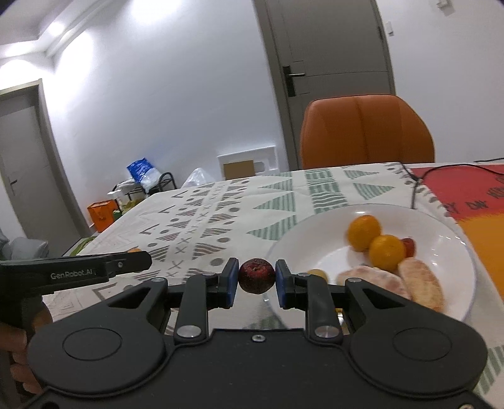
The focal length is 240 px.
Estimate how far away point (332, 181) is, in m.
0.445
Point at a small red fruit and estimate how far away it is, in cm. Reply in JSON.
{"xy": [410, 247], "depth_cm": 20.8}
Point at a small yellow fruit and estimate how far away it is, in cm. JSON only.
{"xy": [364, 227], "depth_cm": 23.4}
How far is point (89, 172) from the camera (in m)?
2.137
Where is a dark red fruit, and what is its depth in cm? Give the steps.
Location: (256, 274)
Endpoints: (256, 258), (256, 294)
Size in the image = 294 - 258 = 36 px
Actual size ≈ 1.9 cm
Distance = focal length · actual size / size in the image = 240 · 1.9 / 36 = 12.7 cm
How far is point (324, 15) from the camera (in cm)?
119.7
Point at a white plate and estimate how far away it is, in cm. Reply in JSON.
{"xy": [317, 243], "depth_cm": 26.2}
